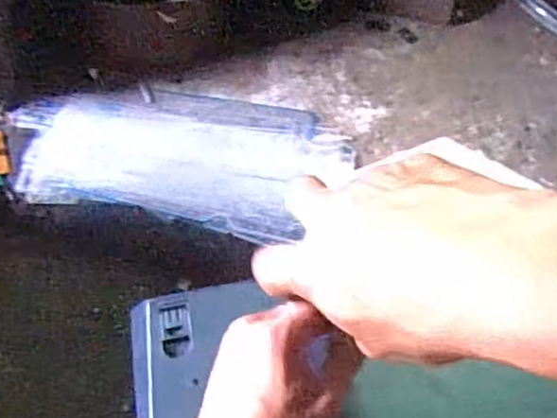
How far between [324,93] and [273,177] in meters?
0.158

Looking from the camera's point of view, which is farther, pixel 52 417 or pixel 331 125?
pixel 331 125

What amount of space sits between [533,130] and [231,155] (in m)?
0.430

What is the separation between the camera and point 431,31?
976 millimetres

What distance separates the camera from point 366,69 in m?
0.953

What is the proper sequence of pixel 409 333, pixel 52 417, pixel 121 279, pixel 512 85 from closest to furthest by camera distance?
pixel 409 333
pixel 52 417
pixel 121 279
pixel 512 85

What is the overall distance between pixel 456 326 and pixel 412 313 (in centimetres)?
1.8

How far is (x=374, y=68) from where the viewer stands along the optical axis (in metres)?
0.952

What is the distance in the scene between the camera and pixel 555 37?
3.158 ft

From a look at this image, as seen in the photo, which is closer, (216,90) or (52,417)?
(52,417)

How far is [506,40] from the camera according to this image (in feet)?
3.189

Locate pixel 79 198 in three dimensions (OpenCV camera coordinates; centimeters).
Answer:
(-26.7, -1.5, 86.7)

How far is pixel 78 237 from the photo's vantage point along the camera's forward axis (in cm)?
85.5

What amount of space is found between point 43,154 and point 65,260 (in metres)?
0.161

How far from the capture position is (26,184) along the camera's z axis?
2.877 ft

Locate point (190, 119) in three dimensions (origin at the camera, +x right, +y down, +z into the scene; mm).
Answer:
(-126, -129, 921)

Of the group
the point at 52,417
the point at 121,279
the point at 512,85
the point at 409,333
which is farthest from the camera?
the point at 512,85

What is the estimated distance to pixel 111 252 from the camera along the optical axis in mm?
851

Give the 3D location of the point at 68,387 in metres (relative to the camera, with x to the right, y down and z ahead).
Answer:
(-0.256, 0.217, 0.785)

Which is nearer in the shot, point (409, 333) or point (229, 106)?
point (409, 333)

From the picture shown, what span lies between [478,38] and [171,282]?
1.942ft

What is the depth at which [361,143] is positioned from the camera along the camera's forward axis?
0.890 meters

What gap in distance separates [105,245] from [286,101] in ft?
1.072
